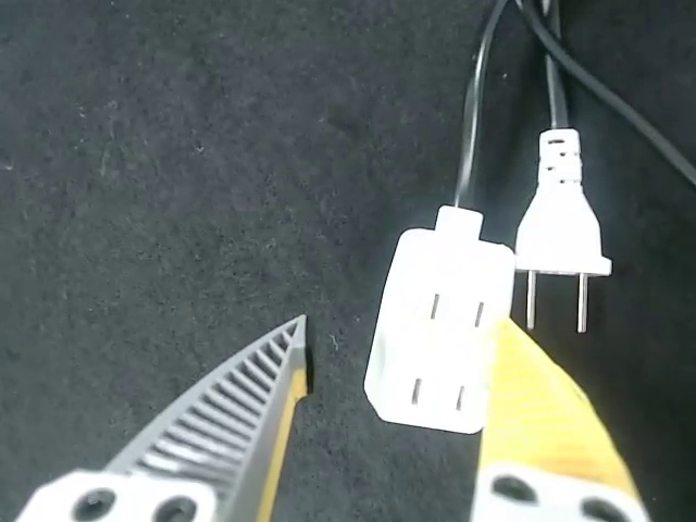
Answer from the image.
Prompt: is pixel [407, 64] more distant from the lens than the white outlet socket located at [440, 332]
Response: Yes.

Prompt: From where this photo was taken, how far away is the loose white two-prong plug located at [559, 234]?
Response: 122 mm.

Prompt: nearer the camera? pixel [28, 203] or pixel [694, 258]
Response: Pixel [694, 258].

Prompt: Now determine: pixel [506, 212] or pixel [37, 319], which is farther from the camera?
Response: Pixel [37, 319].

